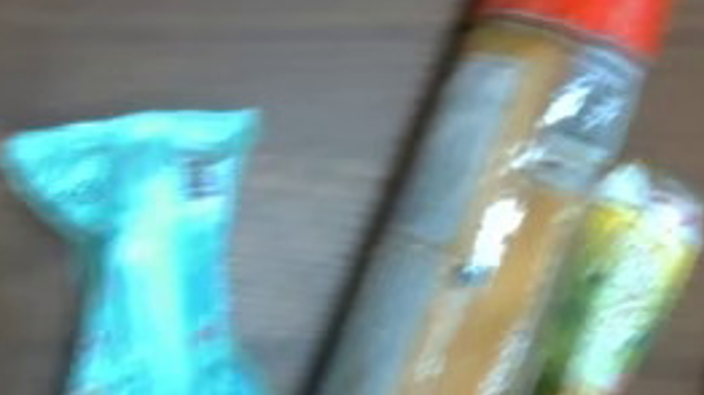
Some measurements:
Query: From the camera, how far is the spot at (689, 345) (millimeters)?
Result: 397 millimeters from the camera.
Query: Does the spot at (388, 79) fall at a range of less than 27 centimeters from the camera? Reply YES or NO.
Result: NO.
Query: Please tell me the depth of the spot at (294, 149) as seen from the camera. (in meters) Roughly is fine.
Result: About 0.36 meters from the camera.
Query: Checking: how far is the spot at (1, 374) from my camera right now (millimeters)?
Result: Approximately 317 millimeters.
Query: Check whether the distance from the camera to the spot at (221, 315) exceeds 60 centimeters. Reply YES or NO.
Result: NO.
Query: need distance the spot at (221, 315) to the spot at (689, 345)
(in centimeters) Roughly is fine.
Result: Around 22 centimeters.
